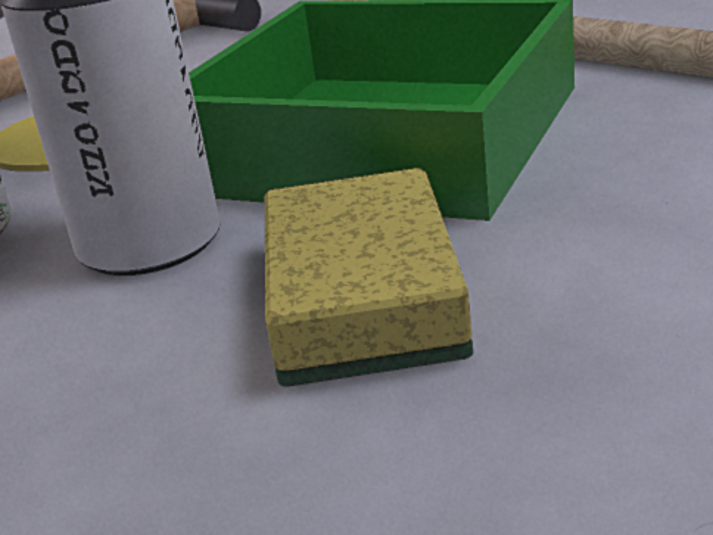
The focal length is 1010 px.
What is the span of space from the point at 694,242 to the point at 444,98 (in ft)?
0.68

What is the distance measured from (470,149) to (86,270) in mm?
176

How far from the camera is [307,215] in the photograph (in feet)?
1.32

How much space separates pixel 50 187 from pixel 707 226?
1.080ft

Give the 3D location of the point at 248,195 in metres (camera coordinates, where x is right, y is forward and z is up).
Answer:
(-0.052, 0.486, 0.035)

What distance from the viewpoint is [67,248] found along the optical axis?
1.534 feet

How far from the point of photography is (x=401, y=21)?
1.908ft

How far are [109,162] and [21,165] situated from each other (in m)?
0.17

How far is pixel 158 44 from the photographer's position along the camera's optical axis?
39.8cm

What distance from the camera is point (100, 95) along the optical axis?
0.39m

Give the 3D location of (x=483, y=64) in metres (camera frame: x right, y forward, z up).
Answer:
(0.073, 0.574, 0.116)

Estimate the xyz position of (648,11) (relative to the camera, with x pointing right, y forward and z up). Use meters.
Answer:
(0.197, 0.674, 0.173)

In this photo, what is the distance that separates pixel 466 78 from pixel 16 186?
0.26 meters

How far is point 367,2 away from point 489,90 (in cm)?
17.9

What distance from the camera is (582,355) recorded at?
0.34m

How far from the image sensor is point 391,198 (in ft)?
1.33

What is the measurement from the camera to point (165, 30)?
401 millimetres

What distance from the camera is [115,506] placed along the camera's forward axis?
1.010 ft
